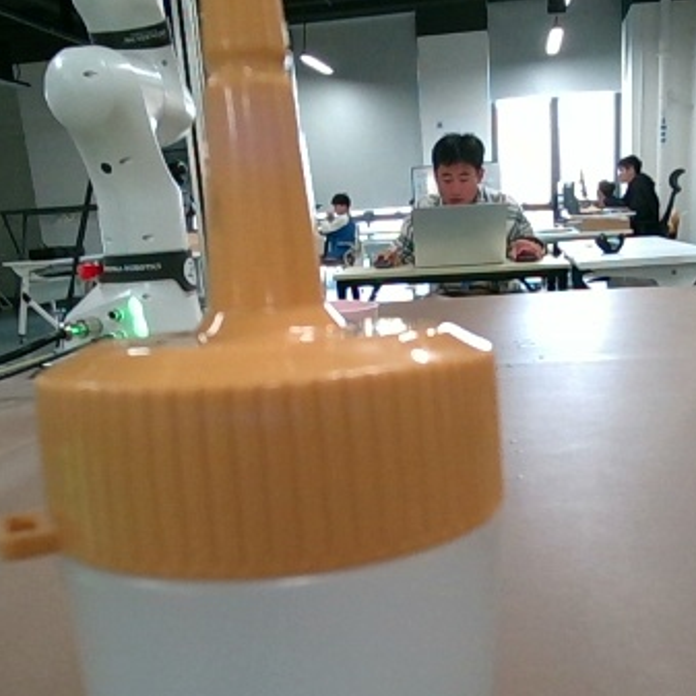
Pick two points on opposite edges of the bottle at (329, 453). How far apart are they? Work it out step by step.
True size: about 5.2 cm
Endpoints: (40, 453), (500, 453)
Size in the image = 500 - 40 = 460 px
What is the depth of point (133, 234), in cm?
103.9
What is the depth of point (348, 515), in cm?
8.3
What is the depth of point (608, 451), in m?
0.593
